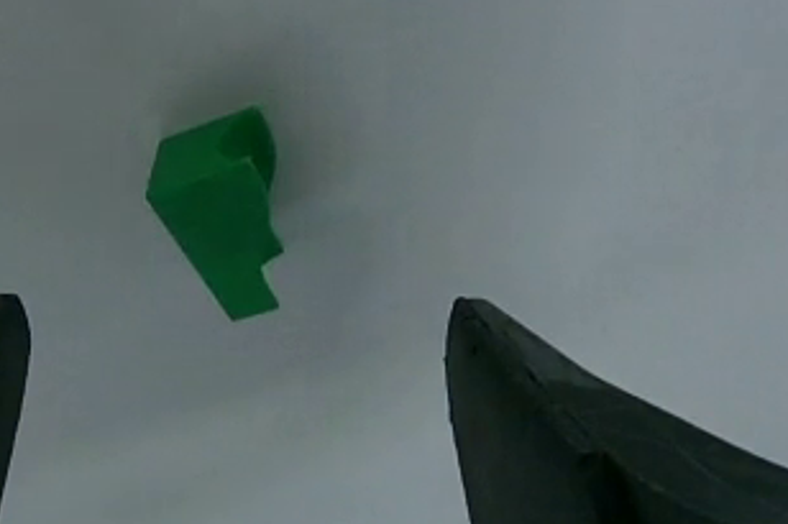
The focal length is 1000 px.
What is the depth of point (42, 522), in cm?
25.9
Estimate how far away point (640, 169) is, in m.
0.175
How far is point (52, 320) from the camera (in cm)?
21.0
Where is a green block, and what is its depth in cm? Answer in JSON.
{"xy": [216, 167], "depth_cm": 16.2}
